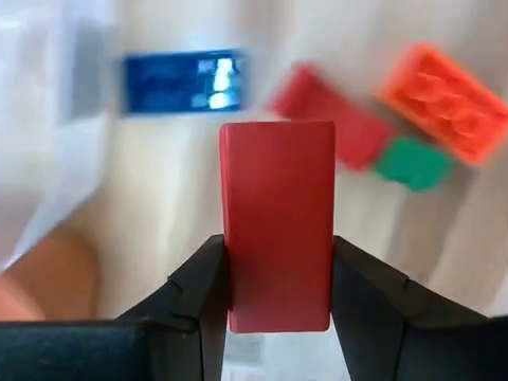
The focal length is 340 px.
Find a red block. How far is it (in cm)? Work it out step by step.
Location: (276, 155)
Edges: (276, 123), (282, 331)
Apparent size = √((282 - 276)² + (331 - 123)²) = 208 px
Physical size ≈ 5.8 cm
Distance = focal length × physical size / apparent size = 340 × 5.8 / 208 = 9.5 cm
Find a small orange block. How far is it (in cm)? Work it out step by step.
Location: (432, 91)
Edges: (398, 67), (501, 143)
Apparent size = √((501 - 398)² + (143 - 67)²) = 128 px
Physical size ≈ 6.8 cm
Distance = focal length × physical size / apparent size = 340 × 6.8 / 128 = 18.1 cm
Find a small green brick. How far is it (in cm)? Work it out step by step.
Location: (413, 164)
Edges: (384, 151), (444, 179)
Apparent size = √((444 - 384)² + (179 - 151)²) = 66 px
Physical size ≈ 3.6 cm
Distance = focal length × physical size / apparent size = 340 × 3.6 / 66 = 18.5 cm
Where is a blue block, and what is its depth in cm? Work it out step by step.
Location: (178, 83)
Edges: (124, 84), (243, 79)
Apparent size = √((243 - 124)² + (84 - 79)²) = 119 px
Physical size ≈ 6.8 cm
Distance = focal length × physical size / apparent size = 340 × 6.8 / 119 = 19.4 cm
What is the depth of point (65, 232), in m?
0.23
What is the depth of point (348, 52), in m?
0.19
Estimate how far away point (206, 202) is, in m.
0.23
